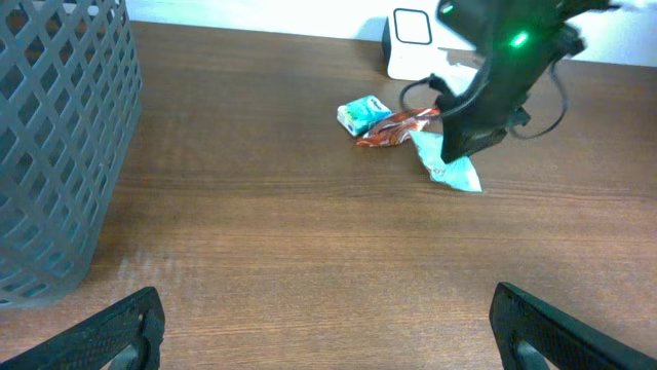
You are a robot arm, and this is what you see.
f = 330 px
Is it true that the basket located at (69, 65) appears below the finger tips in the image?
No.
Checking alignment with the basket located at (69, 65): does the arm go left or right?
Hmm, left.
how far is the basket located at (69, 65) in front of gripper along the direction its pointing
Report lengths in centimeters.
22.1 centimeters in the pointing direction.
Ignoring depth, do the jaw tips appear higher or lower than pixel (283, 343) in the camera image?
The jaw tips are higher in the camera image.
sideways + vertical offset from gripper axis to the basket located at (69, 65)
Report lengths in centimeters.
It's 21.8 centimeters left and 4.1 centimeters up in the gripper's frame.
